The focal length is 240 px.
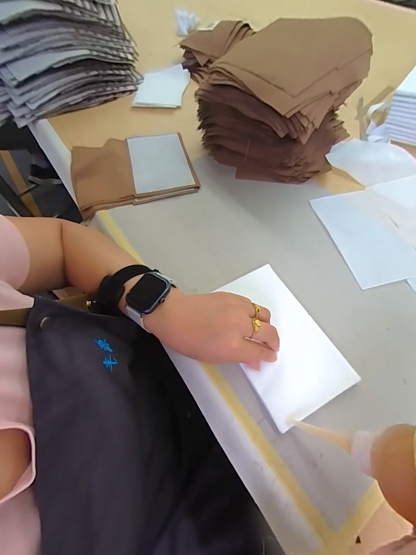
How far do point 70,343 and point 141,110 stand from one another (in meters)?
0.613

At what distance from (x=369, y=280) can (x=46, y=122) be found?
76.1 centimetres

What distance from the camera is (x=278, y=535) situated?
8.83 inches

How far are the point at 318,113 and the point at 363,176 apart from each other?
15.5cm

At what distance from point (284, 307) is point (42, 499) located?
0.931 ft

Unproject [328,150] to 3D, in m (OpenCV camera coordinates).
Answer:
(0.239, -0.252, 0.477)

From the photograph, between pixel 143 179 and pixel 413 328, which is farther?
pixel 143 179

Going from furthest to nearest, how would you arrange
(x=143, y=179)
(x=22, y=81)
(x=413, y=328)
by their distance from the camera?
(x=22, y=81) → (x=143, y=179) → (x=413, y=328)

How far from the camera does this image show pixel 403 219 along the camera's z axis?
39.8 centimetres

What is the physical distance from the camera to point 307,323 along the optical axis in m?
0.311

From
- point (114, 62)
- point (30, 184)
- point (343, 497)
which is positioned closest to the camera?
point (343, 497)

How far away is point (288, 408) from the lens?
0.268 meters

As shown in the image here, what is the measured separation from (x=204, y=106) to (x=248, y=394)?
1.607ft

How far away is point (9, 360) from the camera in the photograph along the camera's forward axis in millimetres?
183

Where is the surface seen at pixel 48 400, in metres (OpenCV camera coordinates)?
(-0.123, 0.095, 0.186)

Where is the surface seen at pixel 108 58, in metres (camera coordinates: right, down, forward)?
(-0.258, -0.567, 0.623)

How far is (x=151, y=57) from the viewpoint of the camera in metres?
0.779

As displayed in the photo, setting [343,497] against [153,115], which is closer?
[343,497]

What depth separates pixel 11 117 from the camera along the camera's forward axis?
1.923 feet

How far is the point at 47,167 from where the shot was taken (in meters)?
1.335

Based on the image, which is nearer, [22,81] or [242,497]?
[242,497]

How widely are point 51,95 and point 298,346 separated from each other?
76.5cm

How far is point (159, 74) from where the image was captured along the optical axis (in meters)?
0.649
